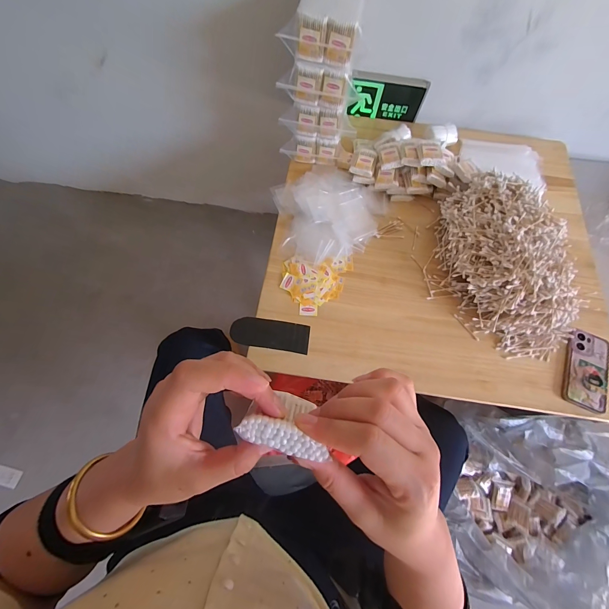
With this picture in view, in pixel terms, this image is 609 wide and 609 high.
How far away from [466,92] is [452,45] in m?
0.12

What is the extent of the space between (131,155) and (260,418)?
1.50 m

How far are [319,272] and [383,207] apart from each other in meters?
0.25

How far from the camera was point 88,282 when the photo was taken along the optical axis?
121.7cm

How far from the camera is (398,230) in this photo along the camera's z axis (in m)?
0.72

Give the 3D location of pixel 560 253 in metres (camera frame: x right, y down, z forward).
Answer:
(0.505, -0.101, 0.580)

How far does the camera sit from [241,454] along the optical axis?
191mm

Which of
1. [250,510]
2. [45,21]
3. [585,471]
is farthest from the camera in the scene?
[45,21]

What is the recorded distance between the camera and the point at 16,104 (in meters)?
1.09

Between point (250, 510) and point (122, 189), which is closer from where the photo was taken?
point (250, 510)

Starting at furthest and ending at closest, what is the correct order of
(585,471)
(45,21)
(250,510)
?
(45,21) → (585,471) → (250,510)

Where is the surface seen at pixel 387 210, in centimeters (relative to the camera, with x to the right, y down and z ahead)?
(21.0, -23.7, 74.4)

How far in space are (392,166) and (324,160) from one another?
0.18 m

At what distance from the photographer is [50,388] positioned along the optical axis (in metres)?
1.09

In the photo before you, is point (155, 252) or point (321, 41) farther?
point (155, 252)

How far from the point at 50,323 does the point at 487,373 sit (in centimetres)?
142.8

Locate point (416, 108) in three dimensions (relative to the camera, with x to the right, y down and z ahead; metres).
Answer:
(0.316, -0.552, 0.829)

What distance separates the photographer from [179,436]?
186 millimetres

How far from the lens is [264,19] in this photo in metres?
1.12

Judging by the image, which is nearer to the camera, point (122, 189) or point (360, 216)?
point (360, 216)

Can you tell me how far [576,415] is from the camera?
575 mm

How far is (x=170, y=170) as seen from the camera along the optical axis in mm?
1335

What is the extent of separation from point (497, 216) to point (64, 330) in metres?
1.45
